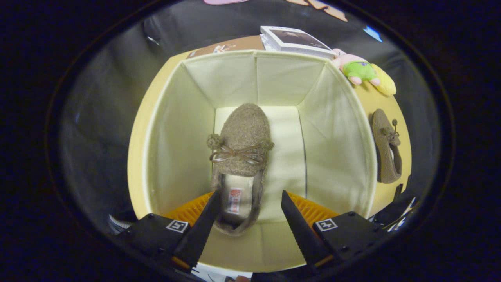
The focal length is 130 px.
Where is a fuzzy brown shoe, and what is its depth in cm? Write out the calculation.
Pixel: (242, 145)
Opposite edges: (212, 172), (265, 167)
Size in pixels = √((265 − 212)² + (172 − 167)²) = 53 px
Physical size ≈ 7.1 cm
Distance = focal length × physical size ÷ size in pixels = 130 × 7.1 ÷ 53 = 17.4 cm
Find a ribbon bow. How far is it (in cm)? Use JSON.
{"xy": [227, 153], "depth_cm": 15.9}
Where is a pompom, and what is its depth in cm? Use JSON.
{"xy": [214, 139], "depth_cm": 15.4}
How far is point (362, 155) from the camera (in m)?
0.088
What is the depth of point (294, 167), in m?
0.223
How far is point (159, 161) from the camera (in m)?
0.095
